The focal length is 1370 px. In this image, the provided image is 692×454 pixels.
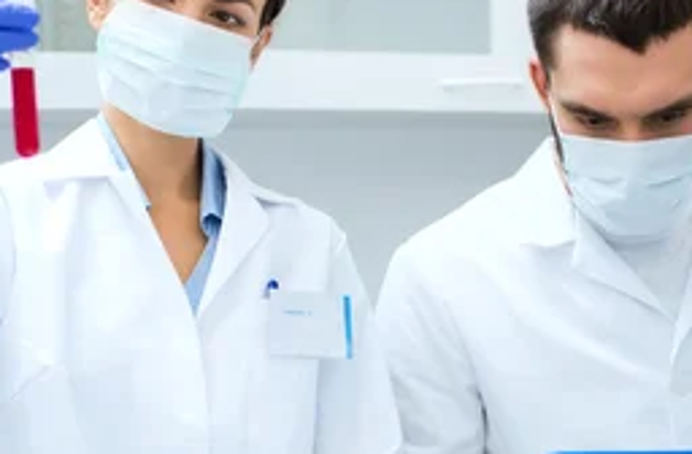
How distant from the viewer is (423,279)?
1.55 m

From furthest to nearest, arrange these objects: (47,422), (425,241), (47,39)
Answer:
(47,39)
(425,241)
(47,422)

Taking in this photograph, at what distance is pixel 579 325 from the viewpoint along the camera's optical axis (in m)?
1.53

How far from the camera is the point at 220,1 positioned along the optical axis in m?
1.34

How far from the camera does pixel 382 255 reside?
252cm

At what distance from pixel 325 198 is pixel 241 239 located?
1098mm

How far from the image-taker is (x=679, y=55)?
1.39m

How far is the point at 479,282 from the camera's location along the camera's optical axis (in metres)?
1.55

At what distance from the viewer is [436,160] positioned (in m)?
2.55

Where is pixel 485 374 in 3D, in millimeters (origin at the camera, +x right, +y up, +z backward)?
(152, -161, -1506)

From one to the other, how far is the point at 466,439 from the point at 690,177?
366 millimetres

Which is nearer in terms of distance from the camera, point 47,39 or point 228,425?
point 228,425

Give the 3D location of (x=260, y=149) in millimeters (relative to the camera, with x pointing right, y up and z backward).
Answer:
(-153, 138, -2437)

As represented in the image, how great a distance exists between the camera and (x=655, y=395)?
1.50m

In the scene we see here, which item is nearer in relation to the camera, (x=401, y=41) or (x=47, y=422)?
(x=47, y=422)

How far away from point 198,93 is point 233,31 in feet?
0.25

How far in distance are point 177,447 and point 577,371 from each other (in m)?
0.47

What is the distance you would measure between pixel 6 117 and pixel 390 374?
3.00 feet

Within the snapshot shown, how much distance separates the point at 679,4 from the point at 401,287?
0.44 meters

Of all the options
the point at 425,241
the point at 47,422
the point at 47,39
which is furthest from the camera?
the point at 47,39

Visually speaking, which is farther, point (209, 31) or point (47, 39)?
point (47, 39)

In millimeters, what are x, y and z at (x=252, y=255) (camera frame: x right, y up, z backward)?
(-95, -29, -1391)

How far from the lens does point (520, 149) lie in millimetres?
2591
